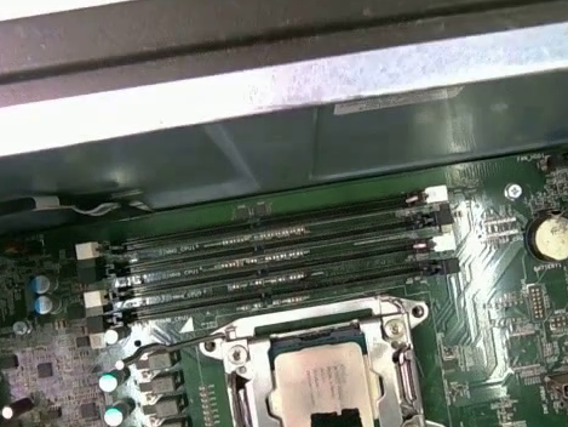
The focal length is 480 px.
**Which is closer to where the photo was taken from, the spot at <5, 45> or the cpu cover @ <311, 319>?**
The spot at <5, 45> is closer.

**Please tell me the depth of the spot at <168, 376> as seen from the camera. Roughly is fine.**
It's about 21 centimeters away.

**How far away from the viewer does the spot at <494, 178> sit? Roughly is fine.**
About 22 centimeters.

**Say which is more distant from the camera: the spot at <392, 55> or the spot at <247, 265>.**
That would be the spot at <247, 265>.

**Not the pixel distance, the real one: how far is the cpu cover @ <311, 319> from the spot at <221, 211>? Roughly is fine.**
They're about 6 centimeters apart.

